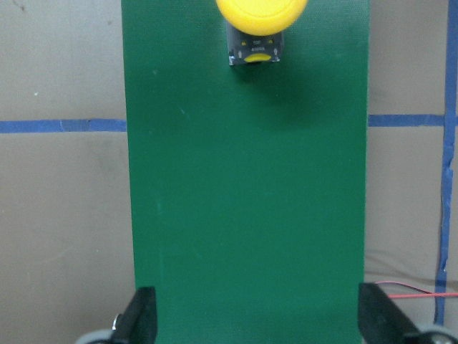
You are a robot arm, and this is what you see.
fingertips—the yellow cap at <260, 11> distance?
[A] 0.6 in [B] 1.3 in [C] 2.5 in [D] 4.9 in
D
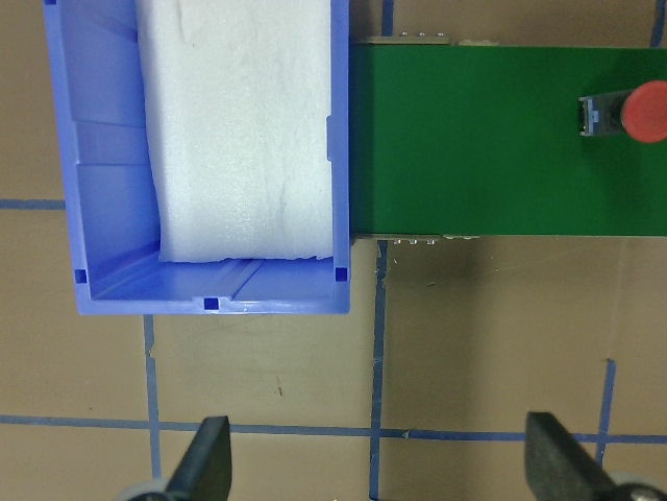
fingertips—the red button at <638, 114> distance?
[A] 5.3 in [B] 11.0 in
B
